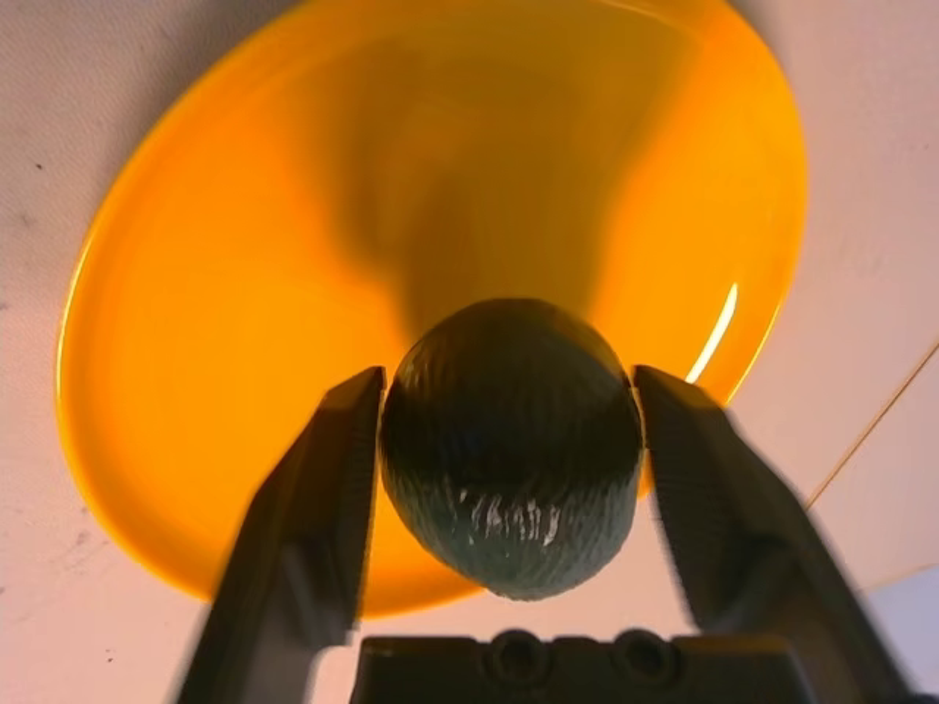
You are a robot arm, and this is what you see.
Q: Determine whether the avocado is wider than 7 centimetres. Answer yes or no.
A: no
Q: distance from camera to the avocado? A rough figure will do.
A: The distance from the camera to the avocado is 10 centimetres.
